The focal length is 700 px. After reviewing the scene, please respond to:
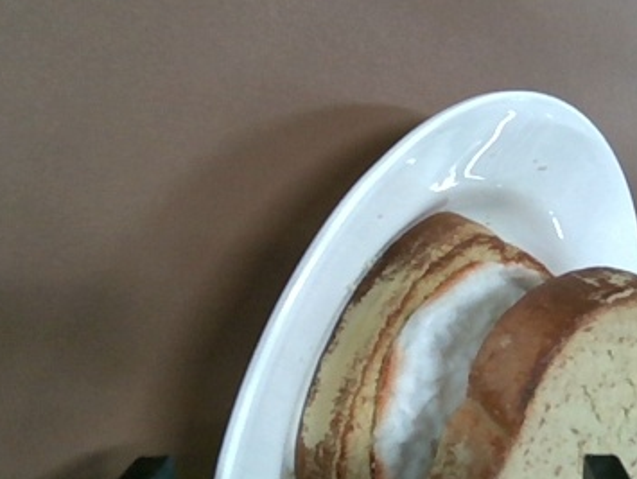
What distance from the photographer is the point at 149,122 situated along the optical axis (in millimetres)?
161

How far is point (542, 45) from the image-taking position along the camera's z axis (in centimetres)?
26.6

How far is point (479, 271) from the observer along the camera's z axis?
0.20 m

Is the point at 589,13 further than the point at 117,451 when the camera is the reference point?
Yes

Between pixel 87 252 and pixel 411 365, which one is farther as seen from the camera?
pixel 411 365

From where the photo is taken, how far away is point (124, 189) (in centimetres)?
16.0

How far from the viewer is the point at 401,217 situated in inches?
7.67

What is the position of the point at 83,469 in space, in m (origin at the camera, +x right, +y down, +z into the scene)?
(-0.051, 0.051, 0.165)

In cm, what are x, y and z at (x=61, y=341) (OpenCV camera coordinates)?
(-5.3, 2.1, 15.7)

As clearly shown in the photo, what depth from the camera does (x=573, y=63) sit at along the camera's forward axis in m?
0.28

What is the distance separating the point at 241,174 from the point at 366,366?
59 mm

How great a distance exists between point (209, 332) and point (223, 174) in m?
0.04

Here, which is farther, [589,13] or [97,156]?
[589,13]

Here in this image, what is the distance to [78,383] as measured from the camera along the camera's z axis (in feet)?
0.53

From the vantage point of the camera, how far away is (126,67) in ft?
0.51

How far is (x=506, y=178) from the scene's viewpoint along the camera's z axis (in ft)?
0.74

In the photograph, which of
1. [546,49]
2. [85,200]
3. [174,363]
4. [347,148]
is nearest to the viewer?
[85,200]

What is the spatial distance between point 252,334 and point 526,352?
7.3 cm

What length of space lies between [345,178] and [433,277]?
0.128 feet

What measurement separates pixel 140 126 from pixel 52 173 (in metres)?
0.02

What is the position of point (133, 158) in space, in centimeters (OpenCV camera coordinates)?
(-4.0, -1.8, 16.0)

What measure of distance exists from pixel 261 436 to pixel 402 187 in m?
0.07

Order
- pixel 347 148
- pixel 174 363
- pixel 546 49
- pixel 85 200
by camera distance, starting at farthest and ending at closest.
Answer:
pixel 546 49, pixel 347 148, pixel 174 363, pixel 85 200
